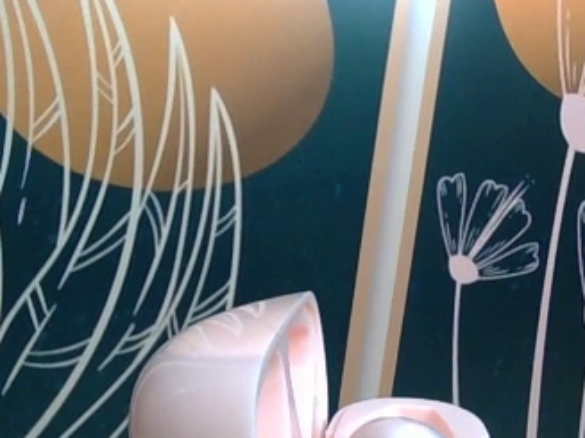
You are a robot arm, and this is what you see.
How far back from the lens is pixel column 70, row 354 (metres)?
Around 0.486m.
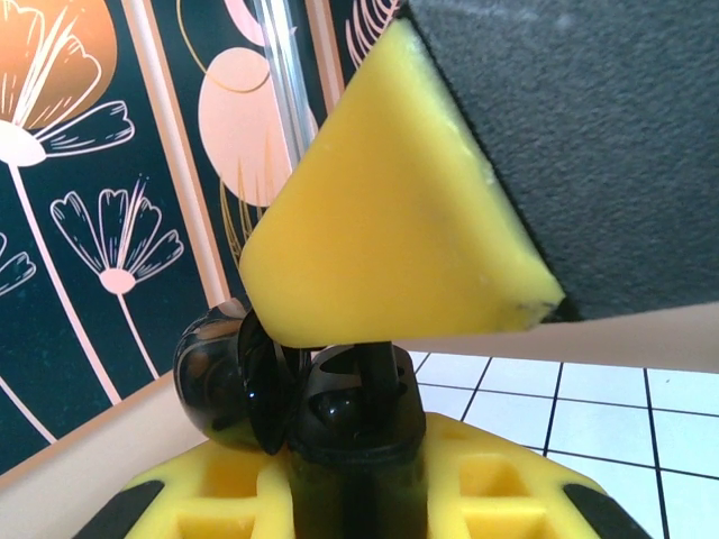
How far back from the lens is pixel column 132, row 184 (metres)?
Around 0.536m.
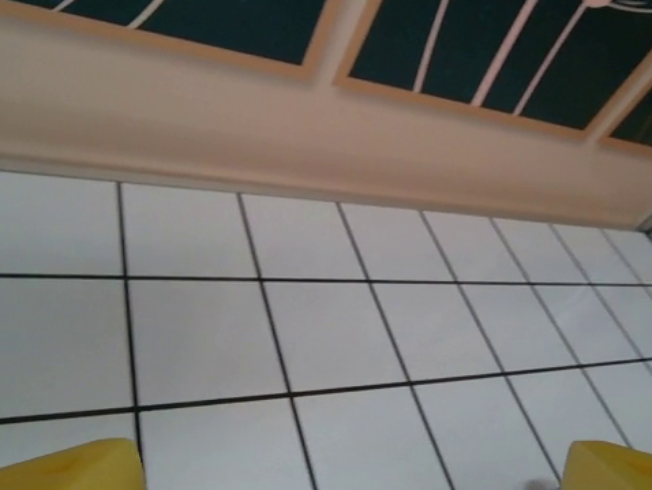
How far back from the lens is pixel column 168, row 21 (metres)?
Around 0.396m.
